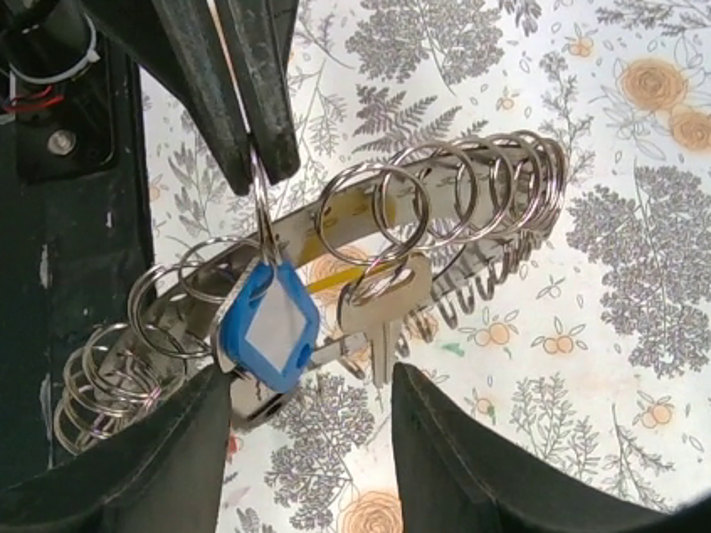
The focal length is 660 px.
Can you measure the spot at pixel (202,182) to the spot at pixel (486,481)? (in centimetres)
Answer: ~37.7 centimeters
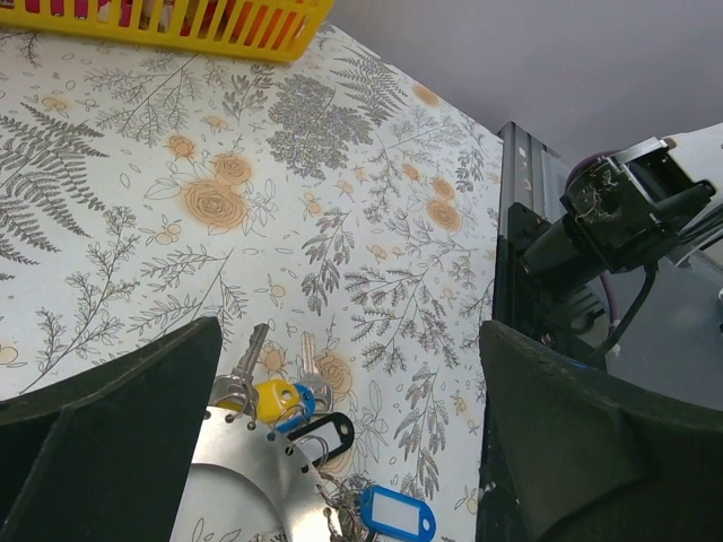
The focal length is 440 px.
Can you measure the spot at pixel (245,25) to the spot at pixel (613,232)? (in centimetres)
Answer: ~34.7 centimeters
